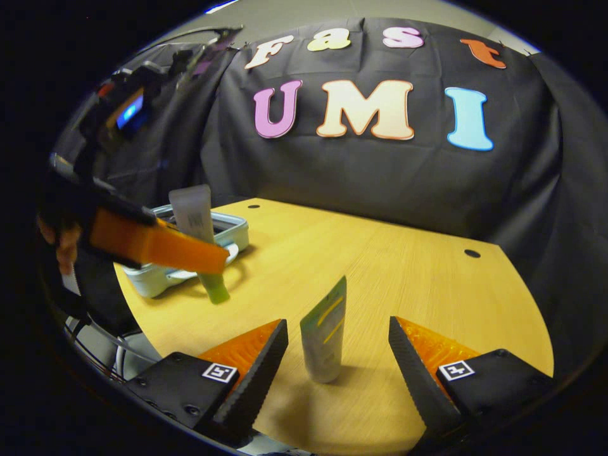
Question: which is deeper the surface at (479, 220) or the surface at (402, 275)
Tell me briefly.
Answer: The surface at (479, 220) is further.

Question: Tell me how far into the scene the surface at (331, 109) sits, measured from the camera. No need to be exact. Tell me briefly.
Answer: Somewhere near 667 mm.

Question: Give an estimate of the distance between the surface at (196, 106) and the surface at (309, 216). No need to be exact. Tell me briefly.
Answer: 996 mm

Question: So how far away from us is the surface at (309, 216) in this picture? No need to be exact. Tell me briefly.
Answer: Looks like 779 mm.

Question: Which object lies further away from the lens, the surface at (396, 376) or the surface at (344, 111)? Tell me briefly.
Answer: Farther: the surface at (344, 111)

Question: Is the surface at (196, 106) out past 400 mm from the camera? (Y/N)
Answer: Y

